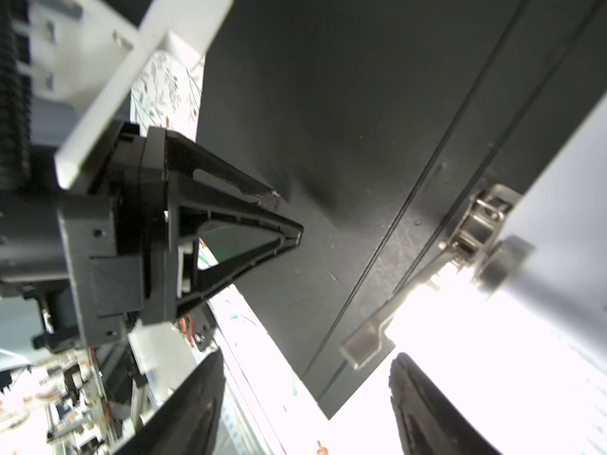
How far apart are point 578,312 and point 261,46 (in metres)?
0.230

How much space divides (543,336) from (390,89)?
4.92 inches

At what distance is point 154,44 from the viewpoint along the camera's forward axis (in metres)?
0.091

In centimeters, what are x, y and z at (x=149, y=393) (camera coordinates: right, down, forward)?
(-40.4, 40.9, 69.1)

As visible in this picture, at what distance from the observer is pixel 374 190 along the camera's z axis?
14.6cm

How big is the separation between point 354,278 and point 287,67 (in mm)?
143

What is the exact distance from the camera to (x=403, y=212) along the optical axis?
0.449ft

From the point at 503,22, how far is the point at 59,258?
0.197 metres

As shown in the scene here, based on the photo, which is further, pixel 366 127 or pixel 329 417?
pixel 329 417

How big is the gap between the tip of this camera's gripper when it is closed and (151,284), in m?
0.073

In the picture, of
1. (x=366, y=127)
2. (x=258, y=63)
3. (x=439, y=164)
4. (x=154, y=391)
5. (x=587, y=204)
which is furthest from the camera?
(x=154, y=391)

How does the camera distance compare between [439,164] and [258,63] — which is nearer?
[439,164]

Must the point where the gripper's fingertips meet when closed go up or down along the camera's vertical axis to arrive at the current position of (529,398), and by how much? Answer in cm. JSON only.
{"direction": "down", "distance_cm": 2.2}

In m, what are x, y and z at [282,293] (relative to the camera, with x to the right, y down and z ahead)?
(-0.018, 0.054, 0.224)

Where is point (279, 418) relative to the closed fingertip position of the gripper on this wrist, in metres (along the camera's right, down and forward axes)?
(-0.025, 0.133, 0.169)

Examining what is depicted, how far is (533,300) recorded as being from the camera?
0.343 feet

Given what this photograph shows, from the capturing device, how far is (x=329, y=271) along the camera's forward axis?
7.16 inches

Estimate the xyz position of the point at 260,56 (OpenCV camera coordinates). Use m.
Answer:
(-0.033, -0.122, 0.194)

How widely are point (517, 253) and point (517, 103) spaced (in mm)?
57

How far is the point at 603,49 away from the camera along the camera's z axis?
80 mm

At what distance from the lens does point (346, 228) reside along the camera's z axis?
0.165 meters

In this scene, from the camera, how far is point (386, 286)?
15.2 cm

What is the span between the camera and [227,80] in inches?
8.97

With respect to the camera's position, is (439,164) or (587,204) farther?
(439,164)

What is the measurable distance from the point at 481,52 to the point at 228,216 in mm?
128

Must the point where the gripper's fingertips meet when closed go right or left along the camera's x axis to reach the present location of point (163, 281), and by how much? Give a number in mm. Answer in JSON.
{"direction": "left", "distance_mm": 62}

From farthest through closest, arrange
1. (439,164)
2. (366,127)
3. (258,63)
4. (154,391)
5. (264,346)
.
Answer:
(154,391) → (264,346) → (258,63) → (366,127) → (439,164)
